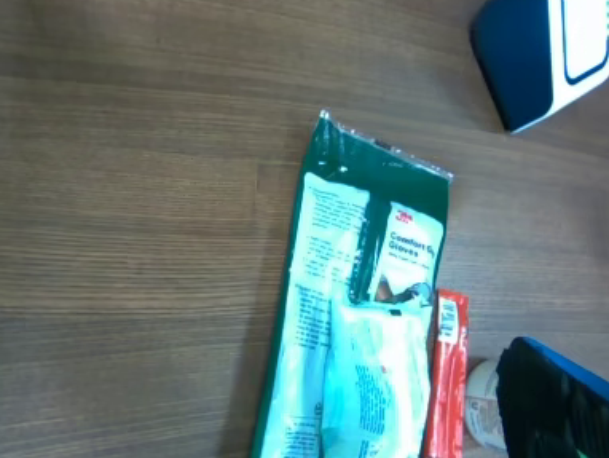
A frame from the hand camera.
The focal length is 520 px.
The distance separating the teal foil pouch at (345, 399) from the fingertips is 250 mm.
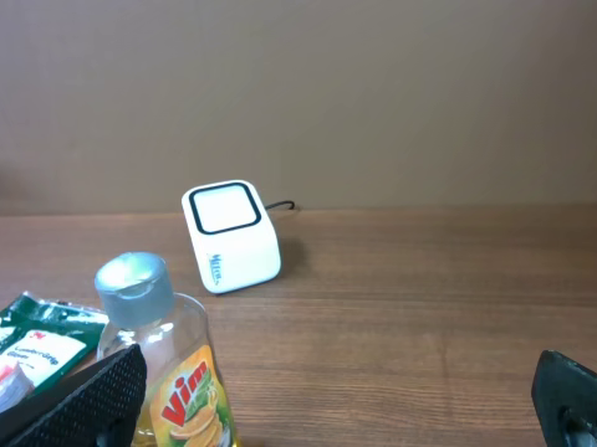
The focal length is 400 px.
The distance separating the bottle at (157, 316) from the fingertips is 128 mm.
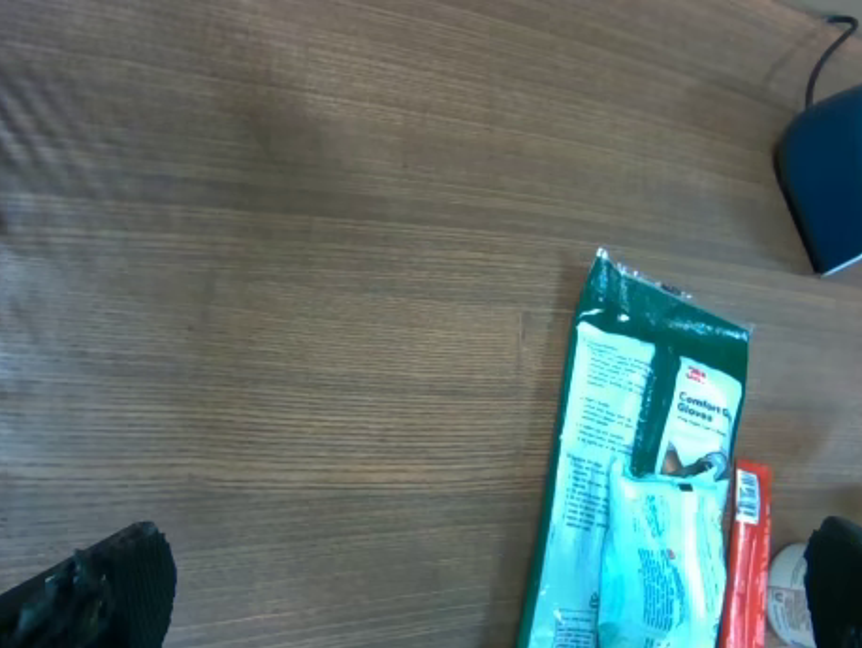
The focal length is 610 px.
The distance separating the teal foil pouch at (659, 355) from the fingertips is 295 mm.
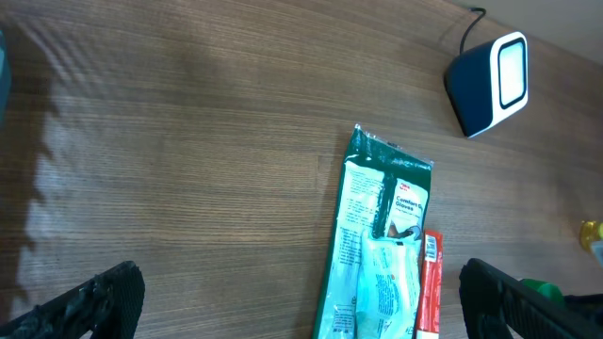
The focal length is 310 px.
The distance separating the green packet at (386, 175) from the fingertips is 296 mm.
